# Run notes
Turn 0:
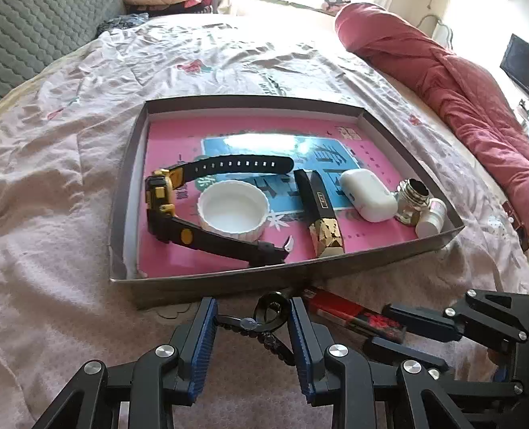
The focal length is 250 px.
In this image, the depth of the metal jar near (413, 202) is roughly 20.3 centimetres.
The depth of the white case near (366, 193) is 20.2 centimetres.
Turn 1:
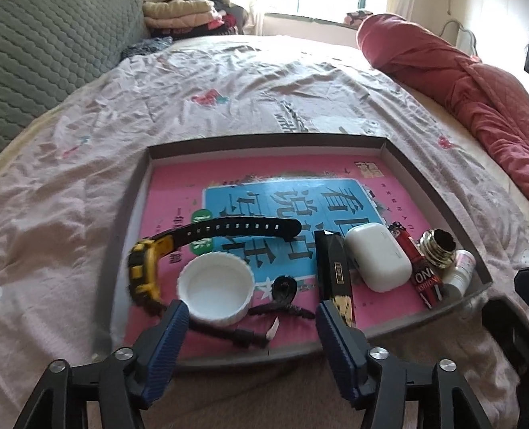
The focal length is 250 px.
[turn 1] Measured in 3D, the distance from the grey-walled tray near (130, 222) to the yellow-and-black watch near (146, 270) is 7.9 centimetres.
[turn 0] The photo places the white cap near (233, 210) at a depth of 17.2 centimetres.
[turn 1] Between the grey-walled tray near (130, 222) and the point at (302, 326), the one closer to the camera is the point at (302, 326).
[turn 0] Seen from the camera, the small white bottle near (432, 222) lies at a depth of 19.1 centimetres.
